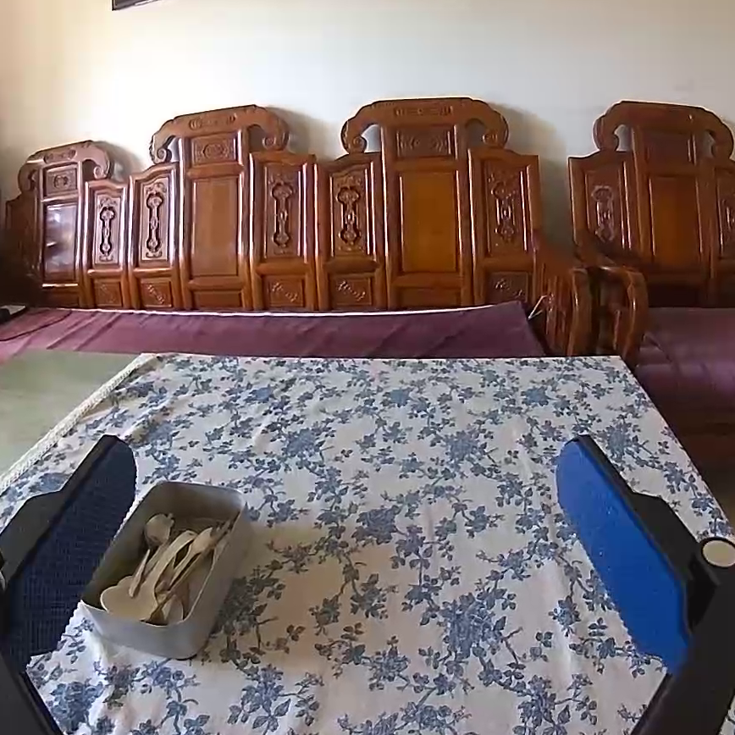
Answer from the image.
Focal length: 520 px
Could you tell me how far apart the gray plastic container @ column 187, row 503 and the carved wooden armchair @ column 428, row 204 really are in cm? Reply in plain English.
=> The vector from the gray plastic container @ column 187, row 503 to the carved wooden armchair @ column 428, row 204 has a length of 123.3 cm.
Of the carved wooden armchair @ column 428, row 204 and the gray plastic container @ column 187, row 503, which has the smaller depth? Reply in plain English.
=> The carved wooden armchair @ column 428, row 204 and the gray plastic container @ column 187, row 503 differ in depth, and the closer of them is the gray plastic container.
